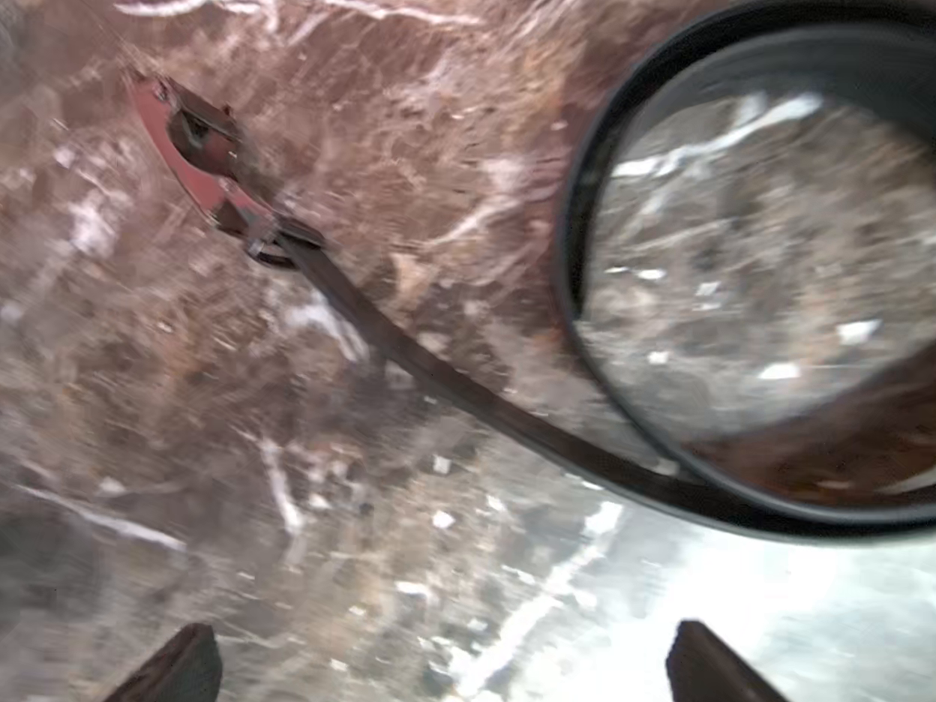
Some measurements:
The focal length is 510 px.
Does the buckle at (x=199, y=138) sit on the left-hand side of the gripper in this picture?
yes

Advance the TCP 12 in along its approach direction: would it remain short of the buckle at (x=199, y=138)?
no

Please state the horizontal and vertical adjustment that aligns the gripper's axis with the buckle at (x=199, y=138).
left 4.1 in, up 2.8 in

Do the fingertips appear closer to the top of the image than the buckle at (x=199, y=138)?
no

